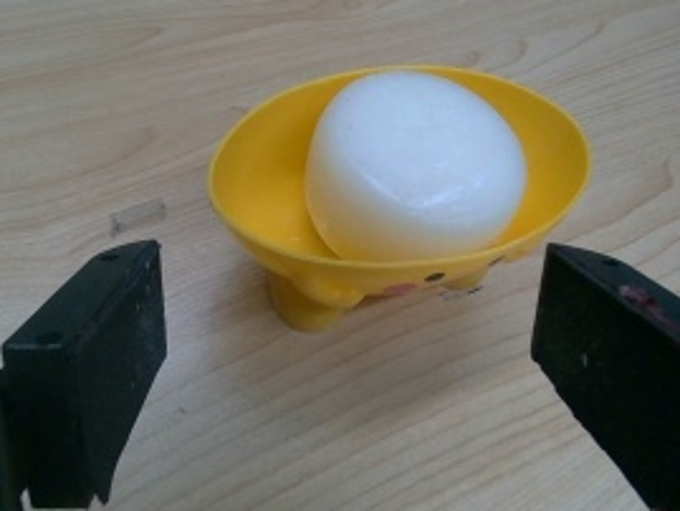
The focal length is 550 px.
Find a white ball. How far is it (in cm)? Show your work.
Location: (415, 163)
Edges: (309, 165), (524, 165)
Apparent size = 524 − 309 = 215 px
Physical size ≈ 6.3 cm
Distance from the camera = focal length × physical size ÷ apparent size = 550 × 6.3 ÷ 215 = 16.1 cm
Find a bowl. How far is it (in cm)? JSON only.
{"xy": [319, 284], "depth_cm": 15.3}
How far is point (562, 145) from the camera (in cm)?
18.6
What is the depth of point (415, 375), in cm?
19.0
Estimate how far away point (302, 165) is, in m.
0.18
